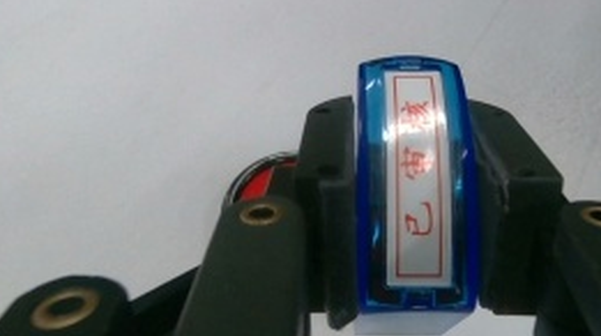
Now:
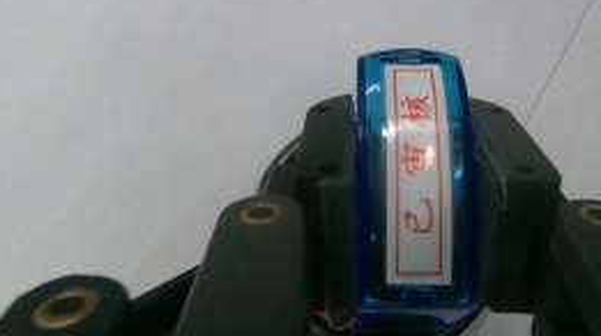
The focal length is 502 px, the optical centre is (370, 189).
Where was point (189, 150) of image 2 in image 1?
[182, 168]
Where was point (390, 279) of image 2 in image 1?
moved
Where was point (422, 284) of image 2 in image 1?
moved
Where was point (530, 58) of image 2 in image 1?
hidden
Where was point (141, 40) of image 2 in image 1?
[153, 102]
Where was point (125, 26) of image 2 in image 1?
[143, 93]
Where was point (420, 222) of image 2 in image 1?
moved
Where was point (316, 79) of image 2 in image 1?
[267, 134]
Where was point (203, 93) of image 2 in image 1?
[193, 136]
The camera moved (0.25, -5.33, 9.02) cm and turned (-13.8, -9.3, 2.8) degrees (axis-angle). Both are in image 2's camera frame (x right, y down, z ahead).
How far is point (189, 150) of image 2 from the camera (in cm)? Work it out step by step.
In image 1: (182, 168)
Lens distortion: small
Corrected for the turn = (182, 168) rotated by (13.8, 9.3, -2.8) degrees = (262, 54)
Disparity in y = 54 - 150 = -96 px
Pixels from centre = 54 - 189 = -135 px
Depth = (focal length · move down - pixels from centre · move ahead) / disparity = (502 · (-5.33) - (-135) · 9.02) / (-96) = (-2675.66 - (-1217.7)) / (-96) = -1457.96 / (-96) = 15.2 cm
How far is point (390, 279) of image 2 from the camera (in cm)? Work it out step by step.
In image 1: it moved, so can't triangulate
Depth ≈ 9.7 cm
